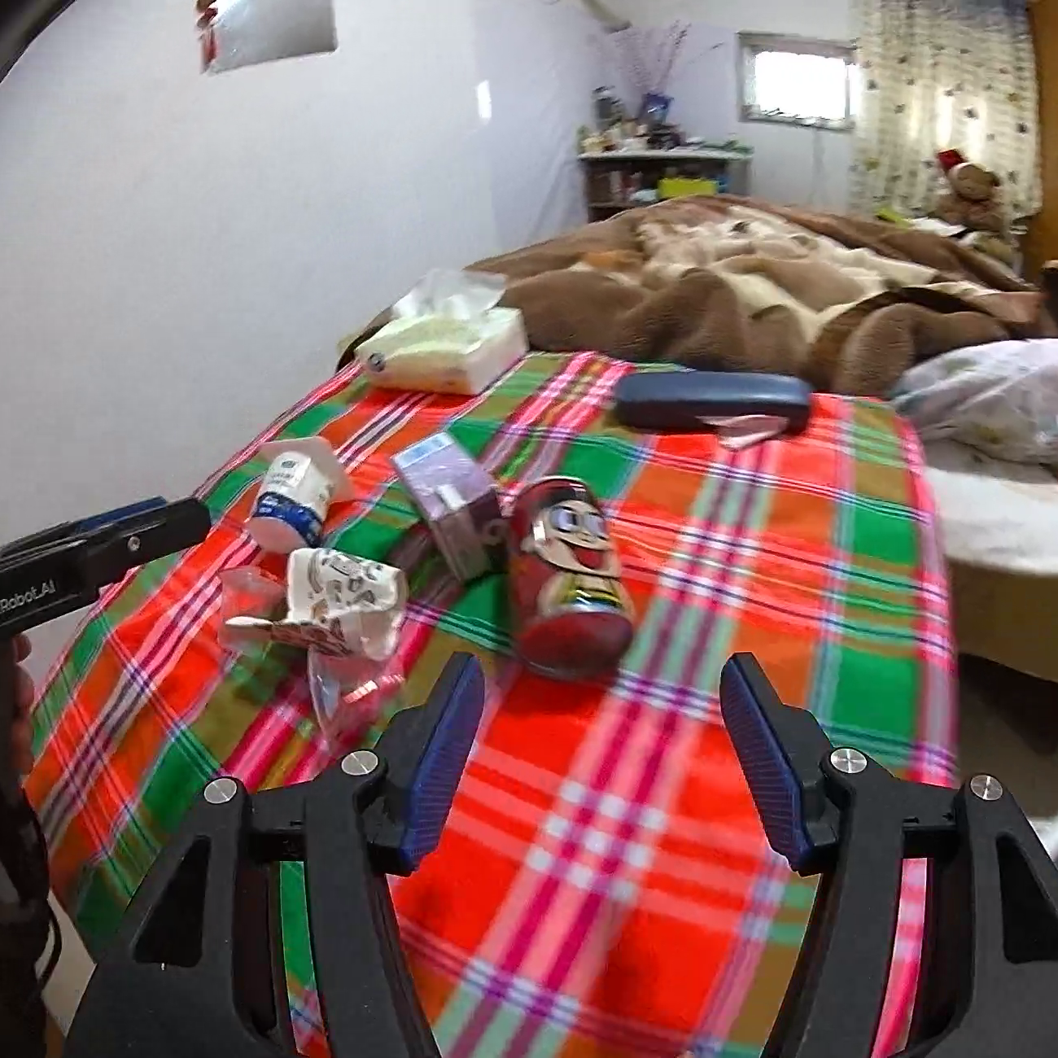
If a lid made to fit the small purple carton seen at (455, 513) were put over the tissue pack, would it be too small?
yes

If you wanted to hide one of these under the other, which would go on top, the tissue pack or the small purple carton seen at (455, 513)?
the tissue pack

